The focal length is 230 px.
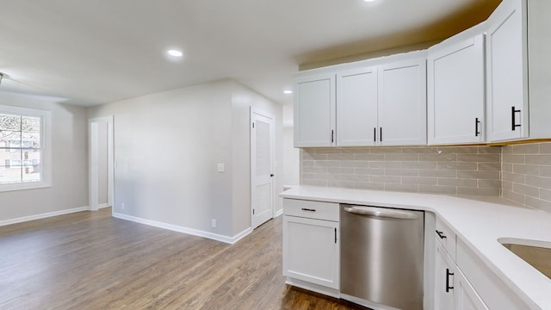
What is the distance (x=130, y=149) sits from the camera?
176 inches

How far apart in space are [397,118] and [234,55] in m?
1.85

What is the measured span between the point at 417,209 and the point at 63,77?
15.5 feet

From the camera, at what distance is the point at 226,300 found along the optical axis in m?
2.04

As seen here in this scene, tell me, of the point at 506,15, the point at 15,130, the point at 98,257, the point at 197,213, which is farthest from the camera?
the point at 15,130

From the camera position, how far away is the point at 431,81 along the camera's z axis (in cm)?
194

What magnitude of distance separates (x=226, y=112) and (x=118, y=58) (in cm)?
143

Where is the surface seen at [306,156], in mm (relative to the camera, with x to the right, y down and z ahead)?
(379, 16, 2795)

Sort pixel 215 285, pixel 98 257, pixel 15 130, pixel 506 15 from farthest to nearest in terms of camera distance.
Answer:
pixel 15 130, pixel 98 257, pixel 215 285, pixel 506 15

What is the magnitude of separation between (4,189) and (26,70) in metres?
2.68

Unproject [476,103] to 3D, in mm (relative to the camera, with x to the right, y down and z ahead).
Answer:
(1486, -379, 1664)

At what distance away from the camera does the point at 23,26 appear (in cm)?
198

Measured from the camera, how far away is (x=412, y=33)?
2.09 meters

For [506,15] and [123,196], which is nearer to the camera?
[506,15]

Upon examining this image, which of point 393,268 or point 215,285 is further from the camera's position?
point 215,285

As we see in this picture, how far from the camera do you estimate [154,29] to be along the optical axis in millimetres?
2045

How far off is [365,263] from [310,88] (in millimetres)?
1764

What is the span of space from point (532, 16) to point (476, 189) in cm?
145

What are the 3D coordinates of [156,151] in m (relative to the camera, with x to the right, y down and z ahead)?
(-2.17, -0.05, 4.10)

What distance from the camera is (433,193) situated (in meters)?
2.20

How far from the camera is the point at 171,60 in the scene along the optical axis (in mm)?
2715

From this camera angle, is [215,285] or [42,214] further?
[42,214]

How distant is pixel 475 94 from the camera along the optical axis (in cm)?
166
